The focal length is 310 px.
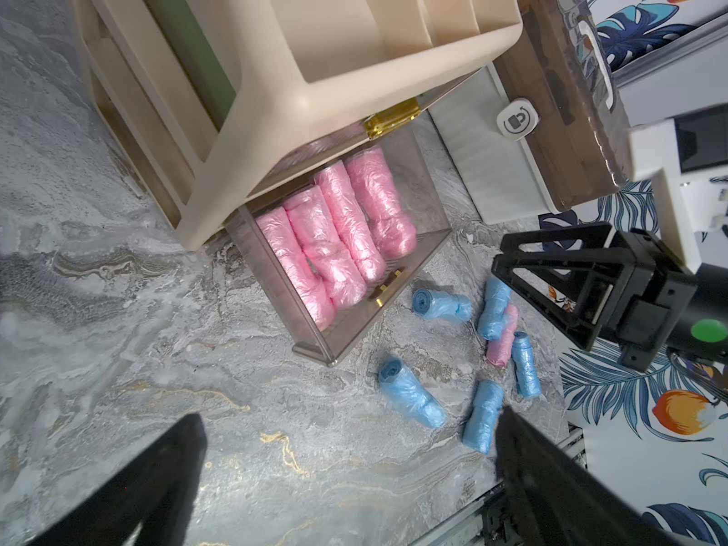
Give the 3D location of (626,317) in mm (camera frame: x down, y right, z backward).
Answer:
(27, 176, -214)

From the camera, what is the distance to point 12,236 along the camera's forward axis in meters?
0.222

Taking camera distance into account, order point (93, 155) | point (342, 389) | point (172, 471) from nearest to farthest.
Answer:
1. point (172, 471)
2. point (93, 155)
3. point (342, 389)

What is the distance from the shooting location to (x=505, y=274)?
0.269 m

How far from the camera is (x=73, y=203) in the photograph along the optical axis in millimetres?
244

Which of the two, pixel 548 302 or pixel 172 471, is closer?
pixel 172 471

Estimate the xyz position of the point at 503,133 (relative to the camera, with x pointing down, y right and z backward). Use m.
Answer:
(-0.202, 0.215, -0.470)

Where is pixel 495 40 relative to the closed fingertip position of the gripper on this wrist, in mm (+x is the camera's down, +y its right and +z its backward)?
(-174, 81, -79)

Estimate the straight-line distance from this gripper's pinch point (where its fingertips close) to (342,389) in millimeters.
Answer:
300

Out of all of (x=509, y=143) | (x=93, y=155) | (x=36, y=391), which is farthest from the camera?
(x=509, y=143)

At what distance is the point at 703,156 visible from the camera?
18.6 centimetres

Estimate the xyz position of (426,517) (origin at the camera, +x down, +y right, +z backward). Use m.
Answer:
(0.317, 0.086, -0.443)

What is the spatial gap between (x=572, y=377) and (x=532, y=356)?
28.2cm

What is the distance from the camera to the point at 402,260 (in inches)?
12.19

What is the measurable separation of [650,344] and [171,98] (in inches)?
12.46

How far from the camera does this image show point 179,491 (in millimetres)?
85

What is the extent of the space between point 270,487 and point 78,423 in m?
0.180

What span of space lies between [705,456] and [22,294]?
1035 millimetres

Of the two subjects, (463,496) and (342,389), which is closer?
(342,389)

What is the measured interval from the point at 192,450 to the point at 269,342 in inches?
9.82

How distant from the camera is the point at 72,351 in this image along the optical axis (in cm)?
23.7

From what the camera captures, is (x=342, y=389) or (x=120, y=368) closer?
(x=120, y=368)

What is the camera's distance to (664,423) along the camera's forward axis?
0.663 metres

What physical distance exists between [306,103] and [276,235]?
150 mm

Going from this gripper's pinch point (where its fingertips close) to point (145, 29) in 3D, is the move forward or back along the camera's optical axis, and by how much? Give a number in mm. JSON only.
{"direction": "forward", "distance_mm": 41}

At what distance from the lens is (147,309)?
0.883 ft

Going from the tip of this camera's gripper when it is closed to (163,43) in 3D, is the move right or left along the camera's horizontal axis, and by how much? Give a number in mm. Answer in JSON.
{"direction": "left", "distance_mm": 95}
